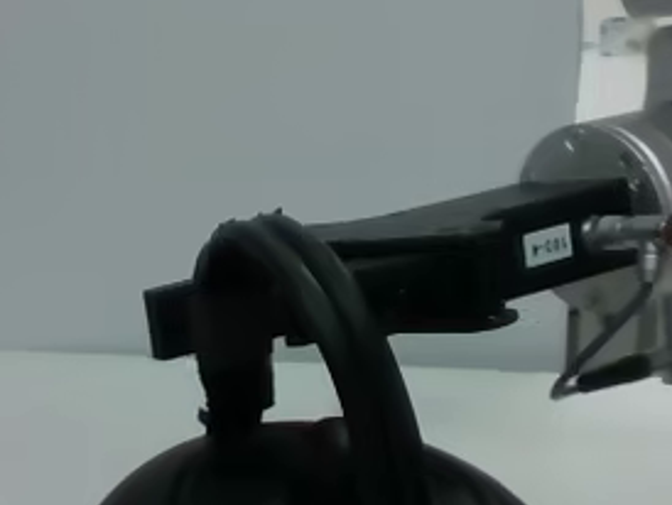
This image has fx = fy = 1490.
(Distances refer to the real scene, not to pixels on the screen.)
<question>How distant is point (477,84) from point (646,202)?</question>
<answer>15.3 inches.</answer>
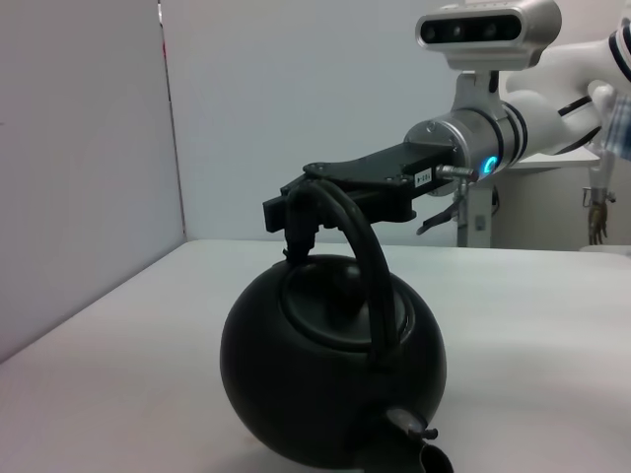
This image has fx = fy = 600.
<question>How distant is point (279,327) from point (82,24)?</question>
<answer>19.6 inches.</answer>
